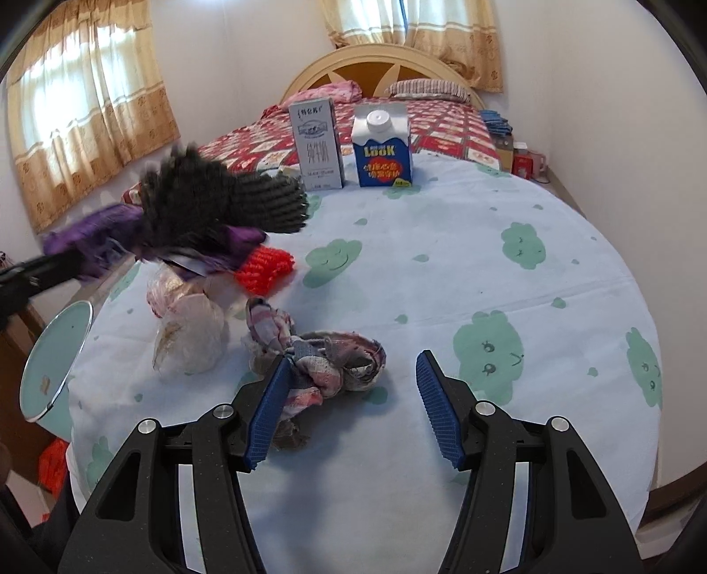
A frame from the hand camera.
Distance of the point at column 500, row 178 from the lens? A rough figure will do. 0.31 m
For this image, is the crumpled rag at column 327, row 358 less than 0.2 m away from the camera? yes
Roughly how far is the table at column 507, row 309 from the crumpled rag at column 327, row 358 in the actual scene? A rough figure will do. 0.13 m
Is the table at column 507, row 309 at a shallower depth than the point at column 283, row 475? no
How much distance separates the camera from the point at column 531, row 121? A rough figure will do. 1.59 m
